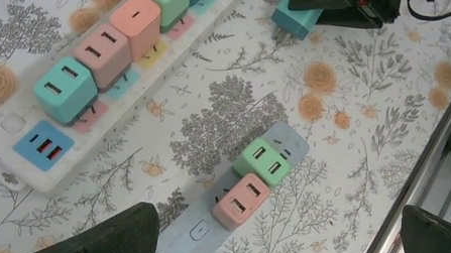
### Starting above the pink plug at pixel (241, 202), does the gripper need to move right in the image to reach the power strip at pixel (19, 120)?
no

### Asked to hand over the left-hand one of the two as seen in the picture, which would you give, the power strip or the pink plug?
the power strip

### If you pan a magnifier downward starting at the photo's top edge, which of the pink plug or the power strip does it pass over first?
the power strip

